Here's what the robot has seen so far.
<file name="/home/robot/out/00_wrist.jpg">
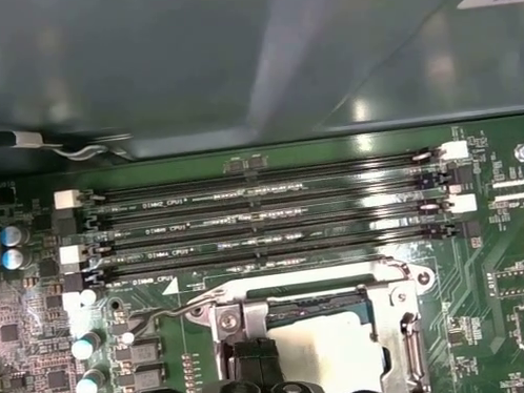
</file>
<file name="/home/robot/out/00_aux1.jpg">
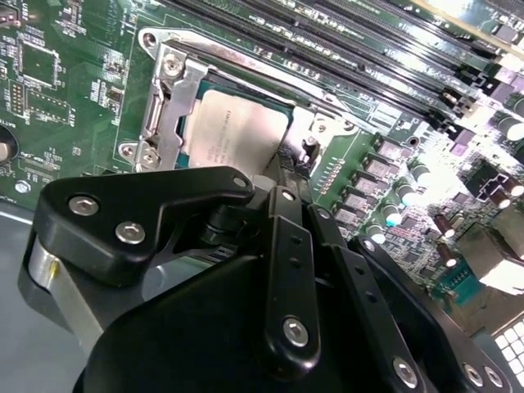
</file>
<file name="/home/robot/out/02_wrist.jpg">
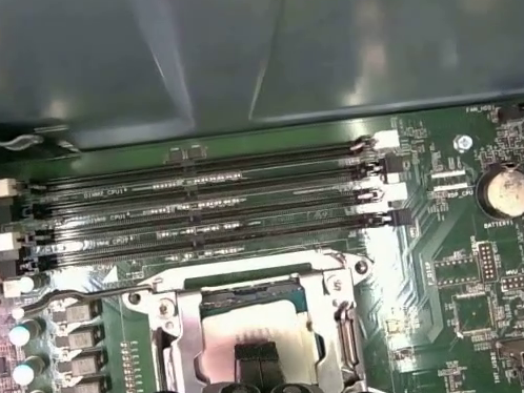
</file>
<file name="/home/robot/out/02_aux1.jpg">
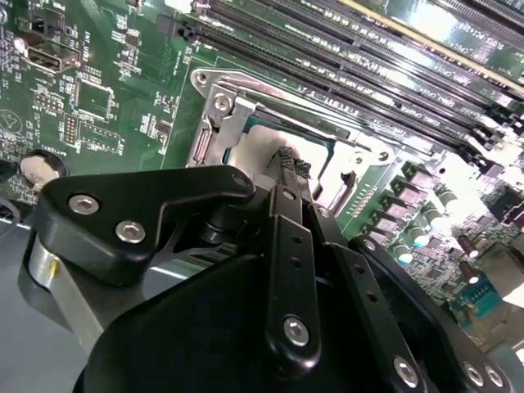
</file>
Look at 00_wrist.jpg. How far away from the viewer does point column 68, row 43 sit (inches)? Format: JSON {"value_in": 2.9}
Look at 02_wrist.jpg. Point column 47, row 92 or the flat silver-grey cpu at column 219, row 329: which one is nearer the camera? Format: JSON {"value": "point column 47, row 92"}
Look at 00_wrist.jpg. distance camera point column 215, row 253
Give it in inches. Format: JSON {"value_in": 6.6}
